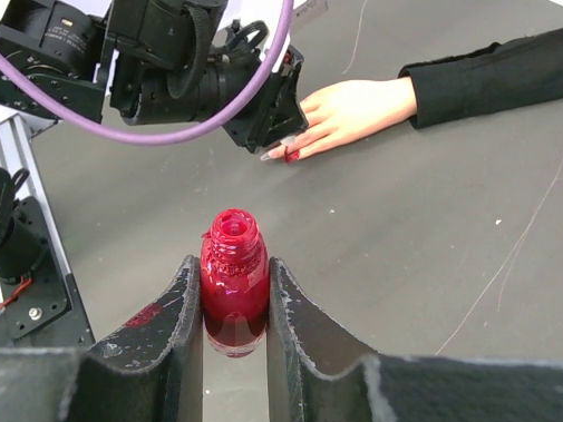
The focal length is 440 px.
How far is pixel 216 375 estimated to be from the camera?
402 mm

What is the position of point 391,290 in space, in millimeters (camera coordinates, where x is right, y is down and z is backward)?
(103, 74, -419)

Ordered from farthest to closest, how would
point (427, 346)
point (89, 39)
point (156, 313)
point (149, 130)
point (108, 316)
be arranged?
point (149, 130), point (108, 316), point (427, 346), point (89, 39), point (156, 313)

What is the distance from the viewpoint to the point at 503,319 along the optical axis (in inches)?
15.24

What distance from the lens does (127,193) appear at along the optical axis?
1.809 feet

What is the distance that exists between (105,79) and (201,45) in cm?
7.2

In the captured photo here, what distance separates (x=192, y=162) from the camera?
560 mm

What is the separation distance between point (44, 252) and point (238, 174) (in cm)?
25.2

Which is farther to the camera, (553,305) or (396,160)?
(396,160)

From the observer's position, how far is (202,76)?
0.30 metres

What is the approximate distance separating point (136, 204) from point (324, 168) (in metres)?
0.24

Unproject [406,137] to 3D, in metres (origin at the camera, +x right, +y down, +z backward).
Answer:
(0.144, -0.085, -0.516)

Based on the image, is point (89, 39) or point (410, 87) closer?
point (89, 39)

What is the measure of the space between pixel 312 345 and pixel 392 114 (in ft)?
1.51

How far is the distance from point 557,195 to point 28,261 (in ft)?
1.87

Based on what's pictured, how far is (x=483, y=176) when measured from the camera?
1.540ft

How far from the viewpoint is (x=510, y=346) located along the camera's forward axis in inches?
14.72

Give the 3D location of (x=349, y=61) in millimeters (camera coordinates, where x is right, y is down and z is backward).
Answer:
(93, -207, -609)

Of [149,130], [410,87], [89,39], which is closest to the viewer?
[89,39]

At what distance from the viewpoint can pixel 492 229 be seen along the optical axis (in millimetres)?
435

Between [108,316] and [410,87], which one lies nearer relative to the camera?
[108,316]

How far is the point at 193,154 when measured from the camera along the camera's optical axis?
567mm

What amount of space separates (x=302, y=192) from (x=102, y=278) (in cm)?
25.0
